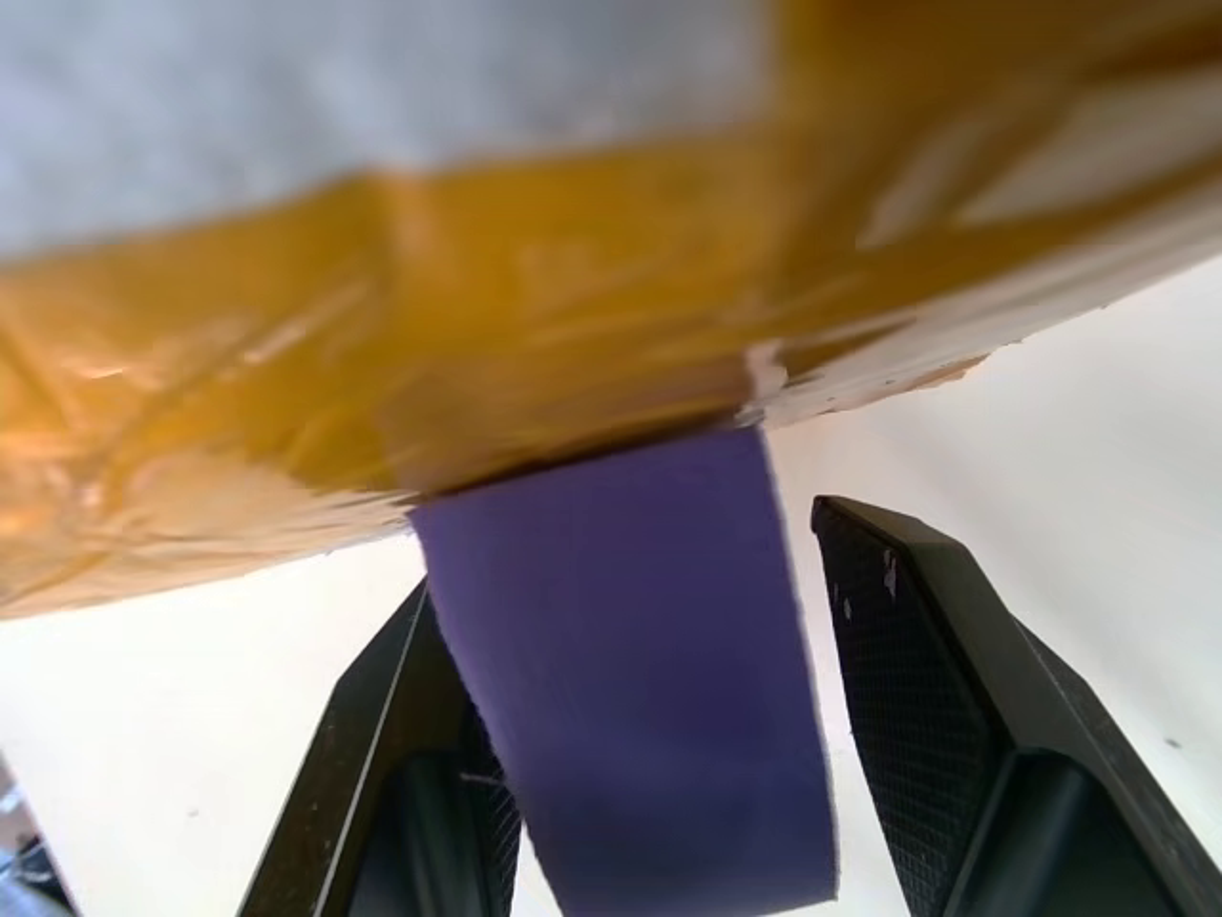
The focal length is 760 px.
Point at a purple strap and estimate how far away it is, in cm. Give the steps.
Location: (631, 667)
Opposite edges: (486, 727), (807, 657)
Span in the image = sqrt((807 - 486)**2 + (727 - 657)**2) = 329 px
True span ~ 2.8 cm
Distance = focal length * true span / span in the image = 760 * 2.8 / 329 = 6.5 cm
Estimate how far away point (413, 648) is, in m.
0.072
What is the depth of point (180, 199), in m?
0.035
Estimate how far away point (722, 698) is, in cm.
6.4
